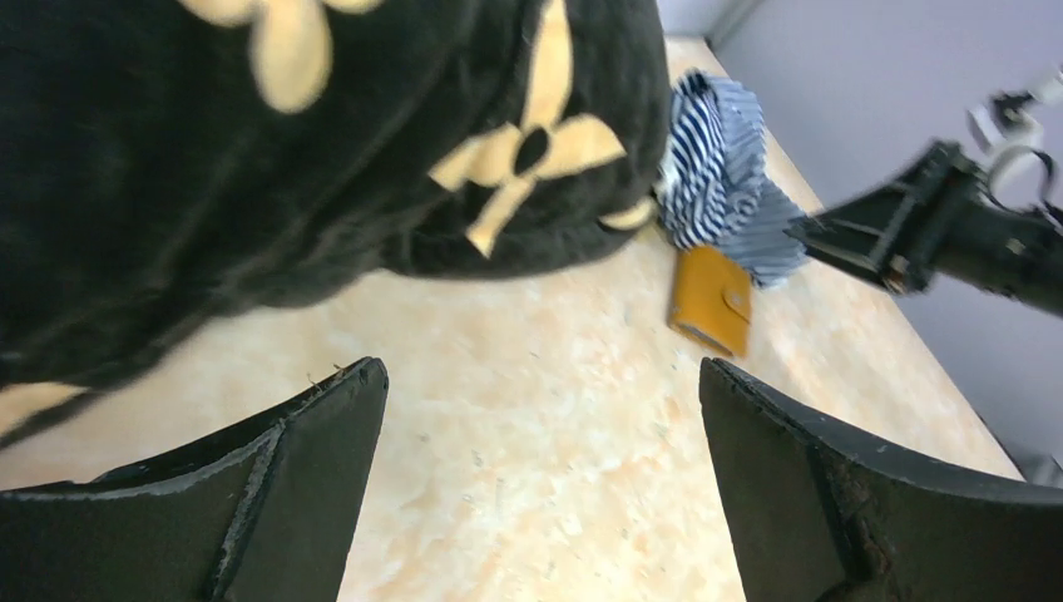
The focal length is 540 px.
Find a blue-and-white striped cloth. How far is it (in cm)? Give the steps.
Location: (728, 212)
Edges: (677, 84), (762, 287)
Span in pixels = √((762 - 677)² + (287 - 84)²) = 220 px
Real span ≈ 21.8 cm
Depth = focal length × real span / span in pixels = 540 × 21.8 / 220 = 53.5 cm
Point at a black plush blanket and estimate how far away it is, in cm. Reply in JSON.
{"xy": [263, 147], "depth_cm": 22.2}
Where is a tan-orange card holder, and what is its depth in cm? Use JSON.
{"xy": [710, 314], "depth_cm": 48.8}
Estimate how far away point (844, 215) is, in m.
0.423
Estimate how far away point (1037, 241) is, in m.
0.349
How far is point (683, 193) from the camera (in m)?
0.486
